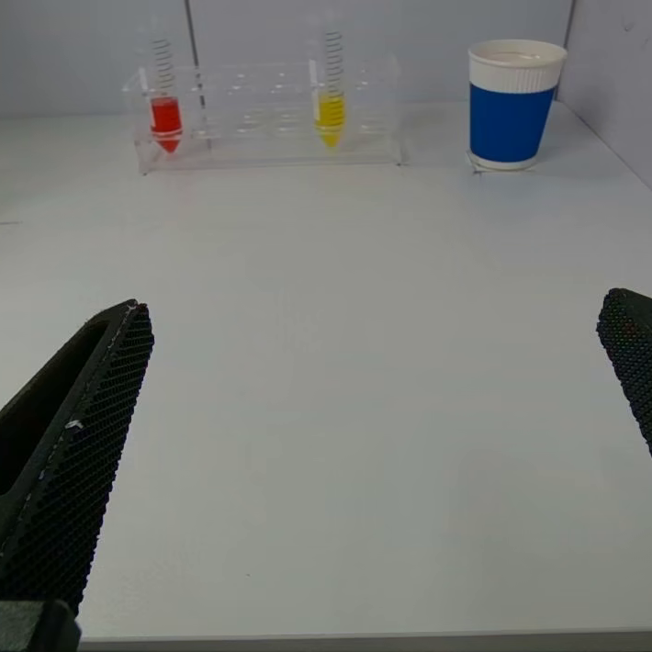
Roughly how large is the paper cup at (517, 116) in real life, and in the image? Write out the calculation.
Real size ≈ 11.0 cm
Edge pixels: (517, 39), (517, 169)
Size in pixels = 169 - 39 = 130 px
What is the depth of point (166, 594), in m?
0.224
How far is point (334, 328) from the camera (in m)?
0.350
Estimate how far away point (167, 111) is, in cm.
52.5
